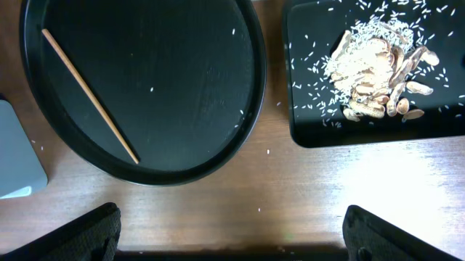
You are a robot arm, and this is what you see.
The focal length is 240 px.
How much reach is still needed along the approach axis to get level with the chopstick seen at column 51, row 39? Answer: 304 mm
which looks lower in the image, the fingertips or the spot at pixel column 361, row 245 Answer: the spot at pixel column 361, row 245
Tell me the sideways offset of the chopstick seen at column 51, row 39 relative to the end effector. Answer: 273 mm to the left
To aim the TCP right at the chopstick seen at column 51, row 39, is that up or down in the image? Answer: up
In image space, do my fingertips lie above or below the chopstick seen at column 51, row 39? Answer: below
